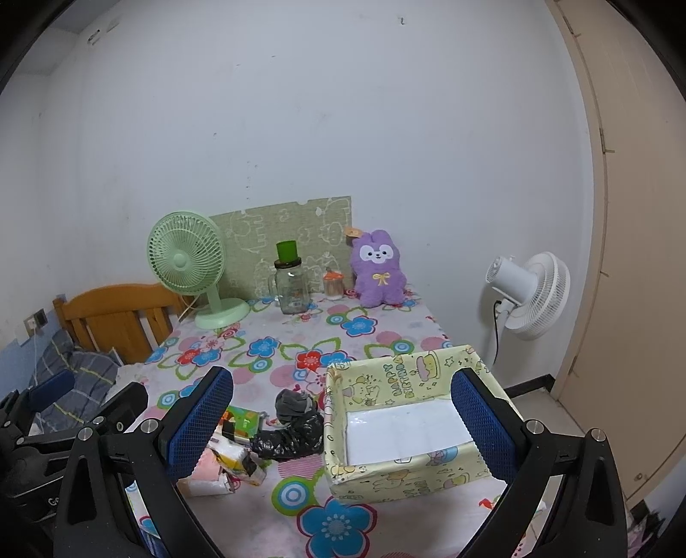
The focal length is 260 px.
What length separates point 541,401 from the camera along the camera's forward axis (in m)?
1.028

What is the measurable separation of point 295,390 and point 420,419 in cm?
21.0

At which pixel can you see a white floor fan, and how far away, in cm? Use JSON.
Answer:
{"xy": [531, 292], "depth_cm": 63.5}

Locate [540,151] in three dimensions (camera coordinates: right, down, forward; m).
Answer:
(0.723, -0.517, 0.649)

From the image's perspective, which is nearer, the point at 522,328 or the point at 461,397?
the point at 461,397

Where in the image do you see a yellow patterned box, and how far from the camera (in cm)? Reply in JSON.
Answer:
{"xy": [407, 429], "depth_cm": 31.0}

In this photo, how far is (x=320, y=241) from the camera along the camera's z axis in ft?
2.528

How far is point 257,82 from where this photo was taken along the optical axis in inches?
22.21

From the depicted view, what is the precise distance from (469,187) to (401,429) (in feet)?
2.402

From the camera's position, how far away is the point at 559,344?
98.1cm

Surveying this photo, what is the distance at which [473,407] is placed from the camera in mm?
85

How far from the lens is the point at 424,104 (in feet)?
2.005

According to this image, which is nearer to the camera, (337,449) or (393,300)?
(337,449)

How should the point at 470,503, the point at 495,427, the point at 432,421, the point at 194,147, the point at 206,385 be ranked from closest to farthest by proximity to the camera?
1. the point at 495,427
2. the point at 206,385
3. the point at 470,503
4. the point at 432,421
5. the point at 194,147

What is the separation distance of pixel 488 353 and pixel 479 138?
817mm

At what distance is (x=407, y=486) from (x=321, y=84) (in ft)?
2.915

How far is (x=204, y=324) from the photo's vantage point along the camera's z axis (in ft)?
2.178

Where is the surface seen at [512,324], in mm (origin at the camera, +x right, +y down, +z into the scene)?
(530, 93, 692)

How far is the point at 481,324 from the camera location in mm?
903
